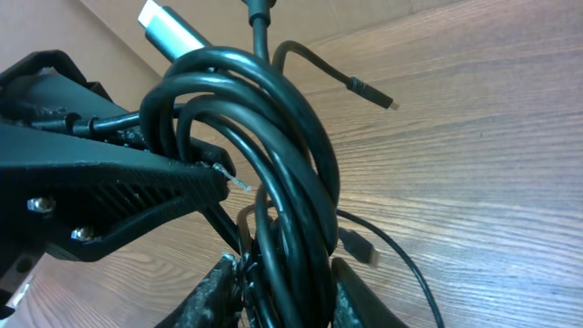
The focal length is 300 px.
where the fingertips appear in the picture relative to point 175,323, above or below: Above.
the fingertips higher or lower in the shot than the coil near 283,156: Lower.
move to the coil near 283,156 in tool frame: 0.1 cm left, then 4.3 cm up, then 0.6 cm back.
